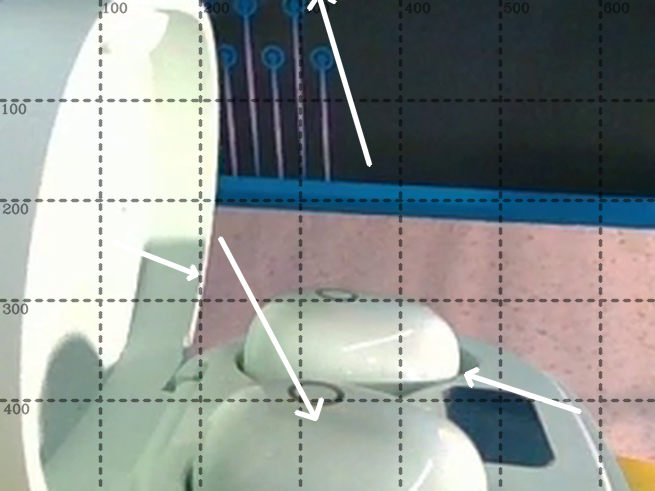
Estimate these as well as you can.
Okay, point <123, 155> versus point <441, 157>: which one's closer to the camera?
Between point <123, 155> and point <441, 157>, the one closer to the camera is point <123, 155>.
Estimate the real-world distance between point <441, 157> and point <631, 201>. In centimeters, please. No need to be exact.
Between point <441, 157> and point <631, 201>, the distance is 14 cm.
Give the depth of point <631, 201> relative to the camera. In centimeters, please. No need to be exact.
The distance from the camera to point <631, 201> is 68 cm.
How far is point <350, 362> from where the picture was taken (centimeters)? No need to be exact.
Seen from the camera, point <350, 362> lies at a depth of 8 cm.
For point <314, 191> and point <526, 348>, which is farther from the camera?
As for point <314, 191> and point <526, 348>, the farther away is point <314, 191>.
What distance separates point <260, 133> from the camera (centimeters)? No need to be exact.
Relative to the camera, point <260, 133> sits at a depth of 72 cm.
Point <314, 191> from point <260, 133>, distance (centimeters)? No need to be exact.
The real-world distance between point <314, 191> and point <260, 133> is approximately 6 cm.
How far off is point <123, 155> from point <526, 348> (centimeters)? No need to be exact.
distance from point <526, 348> to point <123, 155> is roughly 44 cm
